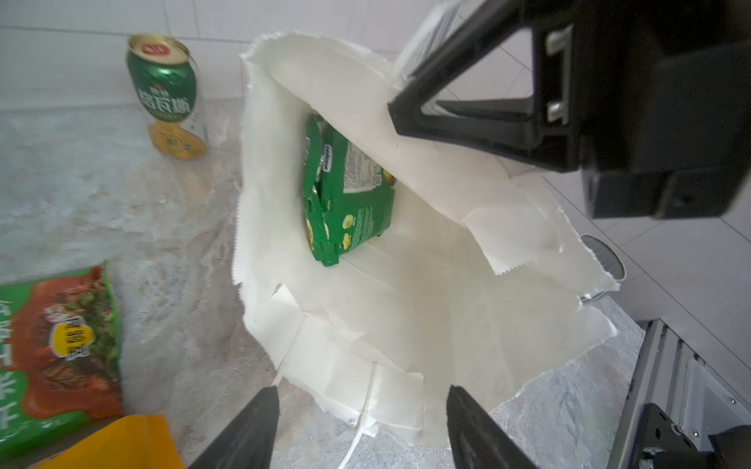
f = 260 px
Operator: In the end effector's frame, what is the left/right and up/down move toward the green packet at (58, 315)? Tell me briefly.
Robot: It's 235 millimetres to the left and 46 millimetres down.
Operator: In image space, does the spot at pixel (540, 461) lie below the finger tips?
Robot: Yes.
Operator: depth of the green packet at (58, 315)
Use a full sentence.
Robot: The estimated depth of the green packet at (58, 315) from the camera is 203 millimetres.
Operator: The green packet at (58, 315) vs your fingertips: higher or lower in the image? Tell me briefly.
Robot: In the image, the green packet at (58, 315) appears higher than the fingertips.
